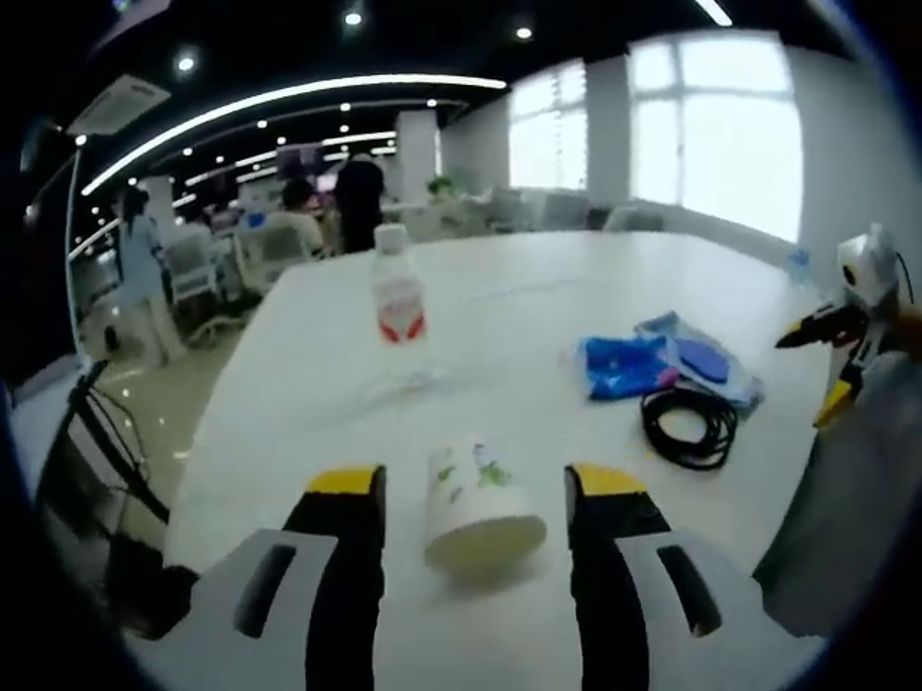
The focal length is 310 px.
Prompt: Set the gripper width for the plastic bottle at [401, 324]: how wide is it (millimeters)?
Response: 44 mm

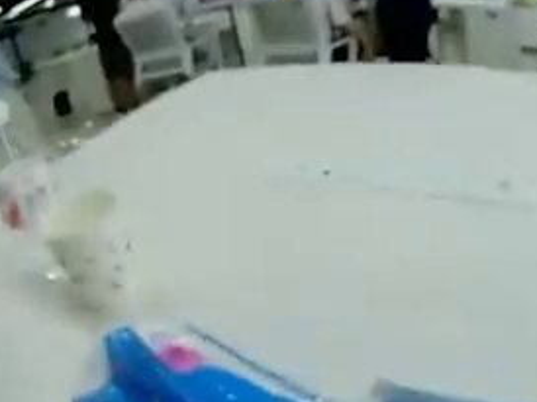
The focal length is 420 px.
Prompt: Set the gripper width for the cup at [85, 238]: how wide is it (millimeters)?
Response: 57 mm

